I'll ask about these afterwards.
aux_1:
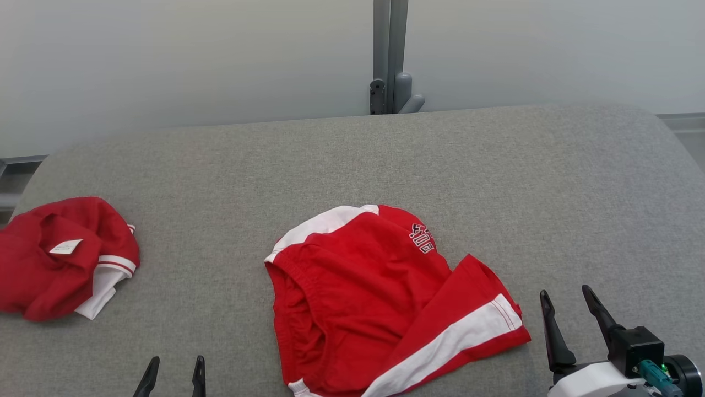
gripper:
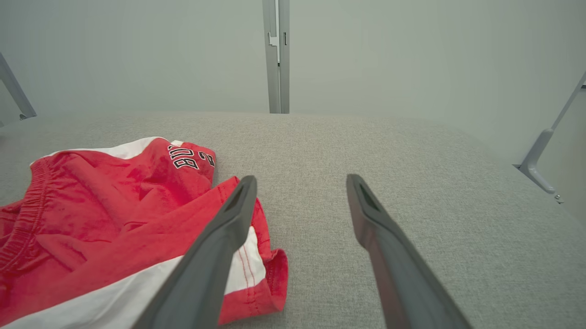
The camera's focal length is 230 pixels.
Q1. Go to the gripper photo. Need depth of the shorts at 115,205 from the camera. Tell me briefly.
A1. It's roughly 214 mm from the lens.

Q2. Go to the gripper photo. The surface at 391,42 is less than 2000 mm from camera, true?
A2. yes

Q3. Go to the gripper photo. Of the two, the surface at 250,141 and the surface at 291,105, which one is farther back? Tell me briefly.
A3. The surface at 291,105, I'd say.

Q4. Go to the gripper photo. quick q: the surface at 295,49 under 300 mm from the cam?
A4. no

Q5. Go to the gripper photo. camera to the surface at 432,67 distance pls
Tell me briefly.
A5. Approximately 707 mm.

